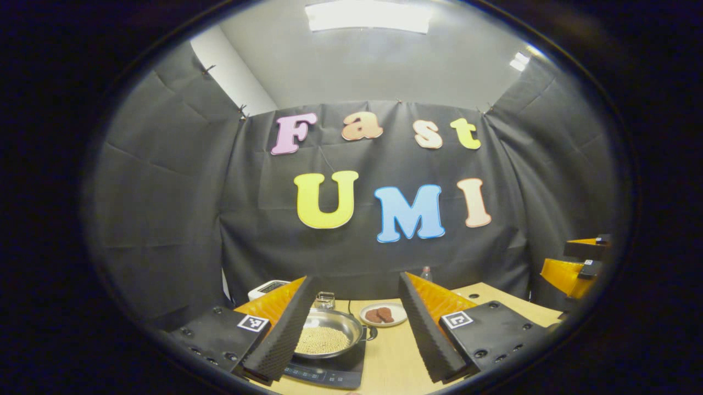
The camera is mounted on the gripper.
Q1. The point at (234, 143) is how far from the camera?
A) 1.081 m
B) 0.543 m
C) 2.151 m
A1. A

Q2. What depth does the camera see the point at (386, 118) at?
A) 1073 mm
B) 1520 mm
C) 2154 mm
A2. A

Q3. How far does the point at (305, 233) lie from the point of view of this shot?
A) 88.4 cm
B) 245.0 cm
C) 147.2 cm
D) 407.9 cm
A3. A

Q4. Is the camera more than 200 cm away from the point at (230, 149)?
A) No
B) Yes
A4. A

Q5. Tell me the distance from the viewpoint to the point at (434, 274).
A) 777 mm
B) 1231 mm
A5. A

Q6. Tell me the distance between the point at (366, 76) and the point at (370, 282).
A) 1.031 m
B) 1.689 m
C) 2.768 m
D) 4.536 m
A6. C

